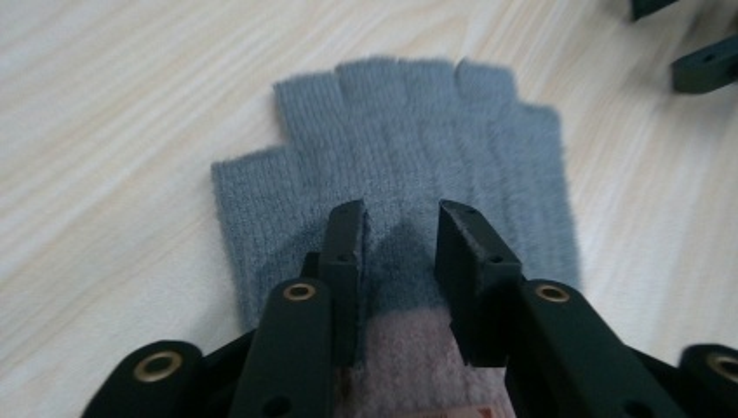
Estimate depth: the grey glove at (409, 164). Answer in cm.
13.6 cm
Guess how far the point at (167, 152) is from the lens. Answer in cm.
13.9 cm
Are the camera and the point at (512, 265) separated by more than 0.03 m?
Yes
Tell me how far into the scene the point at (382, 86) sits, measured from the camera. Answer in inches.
6.2 in
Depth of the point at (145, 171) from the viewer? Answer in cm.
13.5 cm
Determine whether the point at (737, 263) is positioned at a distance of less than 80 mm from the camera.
No
